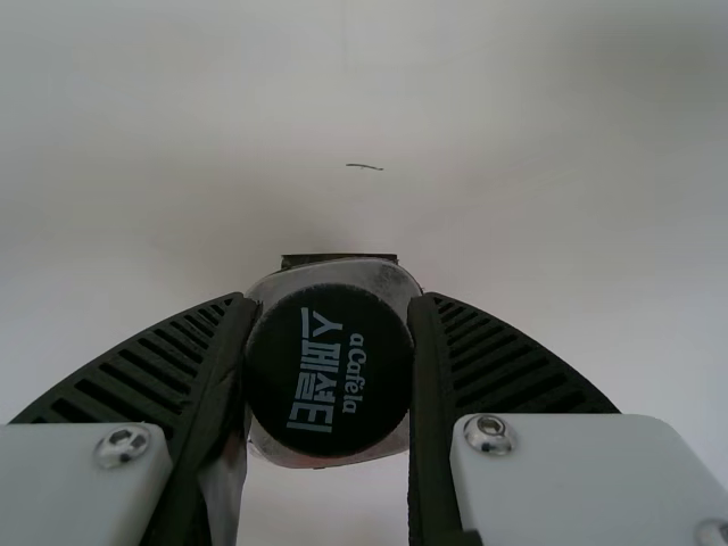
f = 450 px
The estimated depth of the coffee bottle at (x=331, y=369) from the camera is 100 mm.
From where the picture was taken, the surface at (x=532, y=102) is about 291 mm away.
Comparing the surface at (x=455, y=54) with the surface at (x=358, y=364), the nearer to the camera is the surface at (x=358, y=364).
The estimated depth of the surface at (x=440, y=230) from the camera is 275 mm.
